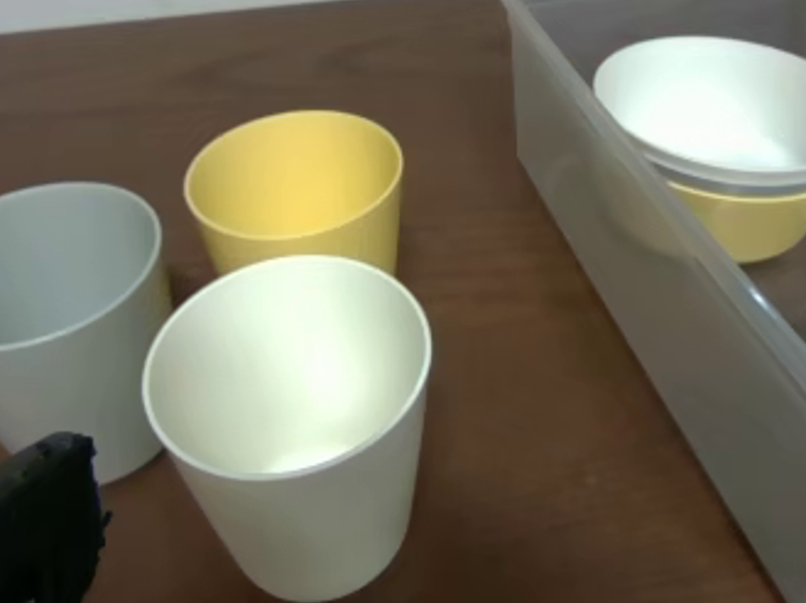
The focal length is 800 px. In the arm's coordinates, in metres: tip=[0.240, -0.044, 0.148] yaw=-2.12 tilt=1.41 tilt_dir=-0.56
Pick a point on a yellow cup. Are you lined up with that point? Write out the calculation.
Yellow cup: at (297, 175)
Where the gripper would land if it went straight down: below the picture
Offset right in the picture ≈ -0.063 m
Offset up in the picture ≈ 0.203 m
Picture right, in the arm's axes = (cos(yaw), sin(yaw)) = (cos(-2.12), sin(-2.12)) = (-0.522, -0.853)
Picture up, in the arm's axes = (-sin(yaw), cos(yaw)) = (0.853, -0.522)
Move = offset right · picture right + offset up · picture up = -0.063 · (-0.522, -0.853) + 0.203 · (0.853, -0.522) = (0.206, -0.052) m
New position = tip + move = (0.240, -0.044) + (0.206, -0.052) = (0.446, -0.096) m
Distance to move = √(0.206² + (-0.052)²) = 0.212 m
Lined up (within 0.02 m)? 0.212 ≥ 0.02, so no
